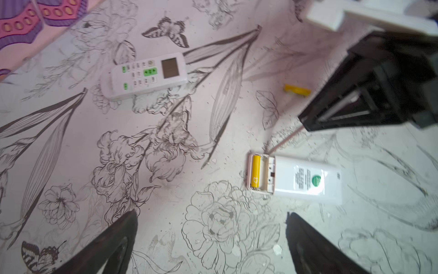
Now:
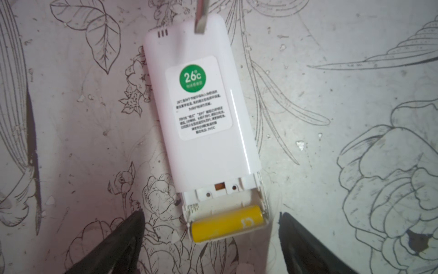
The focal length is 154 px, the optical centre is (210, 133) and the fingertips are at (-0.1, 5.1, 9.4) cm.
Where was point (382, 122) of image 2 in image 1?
[369, 231]
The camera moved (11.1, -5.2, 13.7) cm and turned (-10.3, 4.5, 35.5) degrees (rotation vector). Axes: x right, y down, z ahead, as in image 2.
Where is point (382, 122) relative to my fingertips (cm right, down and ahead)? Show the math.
In image 1: (369, 231)
Lens distortion: small, but non-square pixels can throw off triangulation
Estimated depth ≈ 10.3 cm
Right of the camera = (x - centre x) × depth / focal length = (382 - 210) × 10.3 / 154 = 11.5 cm
Down from the camera = (y - centre y) × depth / focal length = (122 - 133) × 10.3 / 154 = -0.7 cm
Offset = (right, down, depth) - fingertips = (11.5, -0.7, 10.3) - (-0.1, 5.1, 9.4) = (11.6, -5.8, 0.9) cm
Would the fingertips close on that exact spot? no
